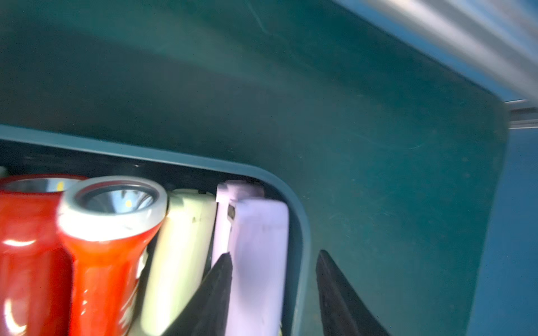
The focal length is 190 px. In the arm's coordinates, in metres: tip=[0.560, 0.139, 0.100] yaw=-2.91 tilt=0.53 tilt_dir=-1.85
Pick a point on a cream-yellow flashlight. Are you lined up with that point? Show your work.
Cream-yellow flashlight: at (180, 247)
Where the gripper would land: (264, 261)
Error right in the picture ≈ -0.049 m
Error up in the picture ≈ -0.007 m (measured in the arm's xy plane; from this camera angle, the point appears above the landing spot)
Picture right, in the arm's axes = (cos(yaw), sin(yaw)) = (cos(-2.91), sin(-2.91)) = (-0.973, -0.230)
Picture up, in the arm's axes = (-sin(yaw), cos(yaw)) = (0.230, -0.973)
Move = error right × picture right + error up × picture up = -0.049 × (-0.973, -0.230) + (-0.007) × (0.230, -0.973) = (0.046, 0.018) m
New position = tip + move = (0.560, 0.139) + (0.046, 0.018) = (0.606, 0.157) m
Distance to move = √(0.046² + 0.018²) = 0.049 m
Lined up (within 0.02 m)? 0.049 ≥ 0.02, so no
